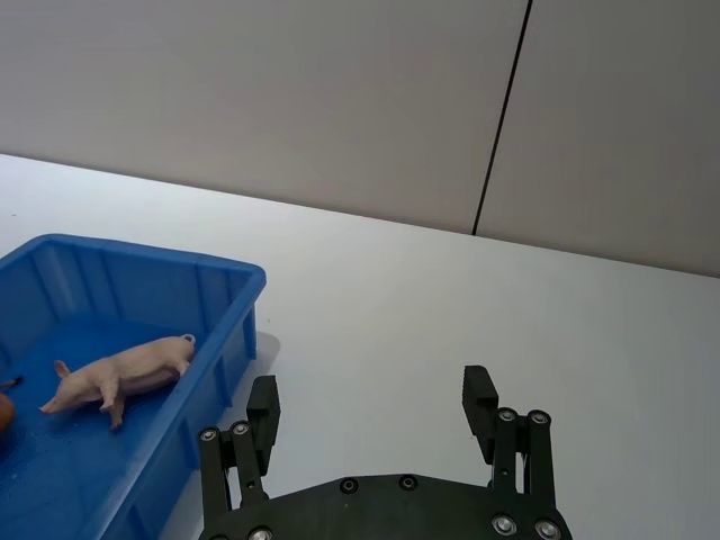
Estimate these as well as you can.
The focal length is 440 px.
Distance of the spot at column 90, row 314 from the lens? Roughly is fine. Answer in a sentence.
In this image, the depth of the spot at column 90, row 314 is roughly 35 centimeters.
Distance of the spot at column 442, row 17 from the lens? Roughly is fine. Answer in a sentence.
In this image, the depth of the spot at column 442, row 17 is roughly 42 centimeters.
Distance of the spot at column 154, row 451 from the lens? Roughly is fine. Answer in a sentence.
In this image, the depth of the spot at column 154, row 451 is roughly 19 centimeters.
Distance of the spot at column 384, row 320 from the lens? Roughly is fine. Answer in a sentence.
In this image, the depth of the spot at column 384, row 320 is roughly 38 centimeters.
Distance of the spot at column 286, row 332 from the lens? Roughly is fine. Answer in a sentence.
In this image, the depth of the spot at column 286, row 332 is roughly 36 centimeters.
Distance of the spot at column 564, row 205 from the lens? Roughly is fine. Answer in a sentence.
In this image, the depth of the spot at column 564, row 205 is roughly 48 centimeters.
